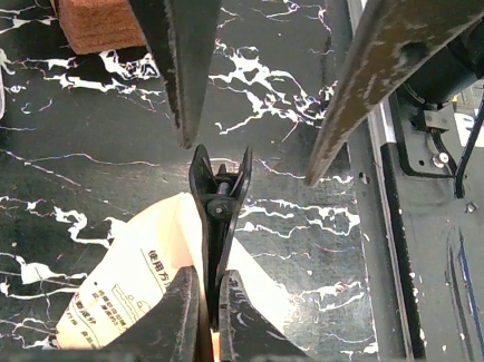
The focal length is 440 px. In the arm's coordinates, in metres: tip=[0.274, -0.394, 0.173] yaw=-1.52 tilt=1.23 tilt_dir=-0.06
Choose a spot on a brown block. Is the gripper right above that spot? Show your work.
Brown block: pixel (100, 3)
Spot straight below the gripper: (142, 329)
Offset right in the picture ≈ -0.051 m
Offset up in the picture ≈ 0.202 m
Picture right, in the arm's axes = (cos(yaw), sin(yaw)) = (cos(-1.52), sin(-1.52)) = (0.051, -0.999)
Picture up, in the arm's axes = (-sin(yaw), cos(yaw)) = (0.999, 0.051)
Move = offset right · picture right + offset up · picture up = -0.051 · (0.051, -0.999) + 0.202 · (0.999, 0.051) = (0.199, 0.061) m
New position = tip + move = (0.274, -0.394) + (0.199, 0.061) = (0.473, -0.333) m
Length of the move = √(0.199² + 0.061²) = 0.208 m
Lined up (within 0.02 m)? 0.208 ≥ 0.02, so no
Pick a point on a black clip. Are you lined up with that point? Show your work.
Black clip: pixel (218, 189)
Spot straight below the gripper: (142, 329)
Offset right in the picture ≈ 0.006 m
Offset up in the picture ≈ 0.038 m
Picture right, in the arm's axes = (cos(yaw), sin(yaw)) = (cos(-1.52), sin(-1.52)) = (0.051, -0.999)
Picture up, in the arm's axes = (-sin(yaw), cos(yaw)) = (0.999, 0.051)
Move = offset right · picture right + offset up · picture up = 0.006 · (0.051, -0.999) + 0.038 · (0.999, 0.051) = (0.038, -0.004) m
New position = tip + move = (0.274, -0.394) + (0.038, -0.004) = (0.312, -0.398) m
Length of the move = √(0.038² + (-0.004)²) = 0.038 m
Lined up (within 0.02 m)? 0.038 ≥ 0.02, so no
